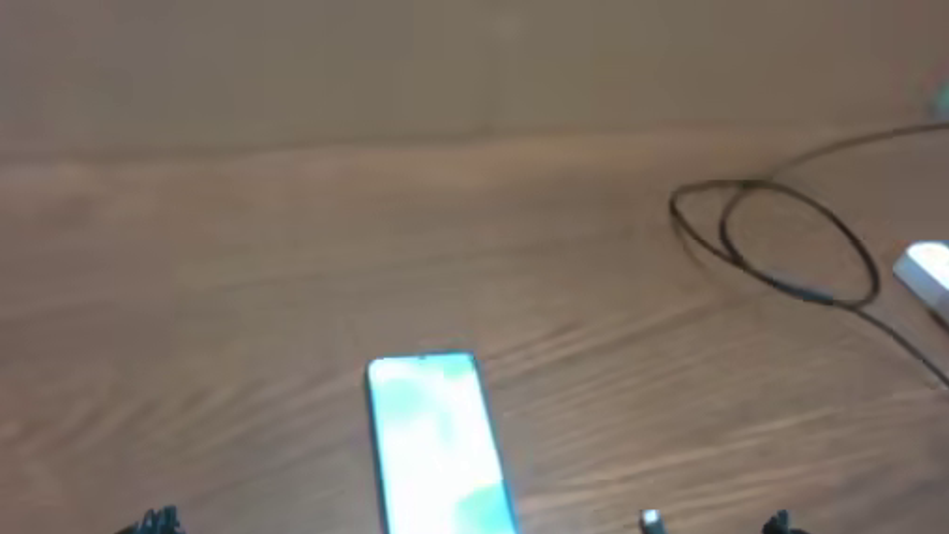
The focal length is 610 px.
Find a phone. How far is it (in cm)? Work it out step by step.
Location: (442, 474)
Edge pixels: (378, 482), (500, 465)
Span in the image = √((500 − 378)² + (482 − 465)²) = 123 px
Real span ≈ 7.6 cm
Distance = focal length × real span ÷ span in the image = 610 × 7.6 ÷ 123 = 37.7 cm
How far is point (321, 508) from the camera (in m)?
0.353
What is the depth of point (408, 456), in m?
0.374
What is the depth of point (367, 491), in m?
0.364
